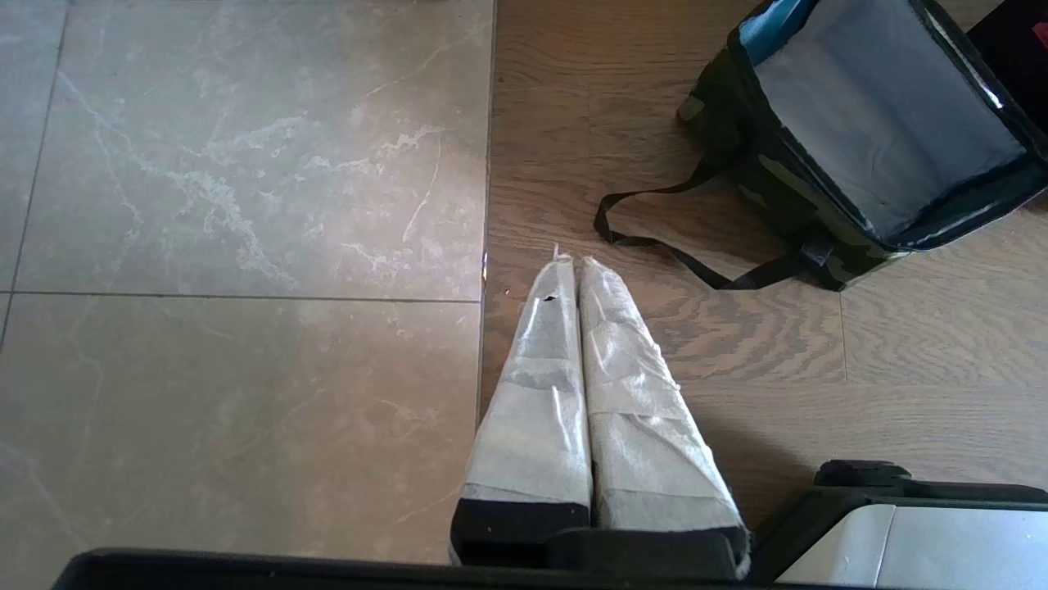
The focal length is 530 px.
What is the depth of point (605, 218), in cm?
67.1
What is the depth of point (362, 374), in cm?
64.7
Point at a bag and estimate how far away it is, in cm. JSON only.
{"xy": [849, 111], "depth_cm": 67.1}
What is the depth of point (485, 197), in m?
0.69
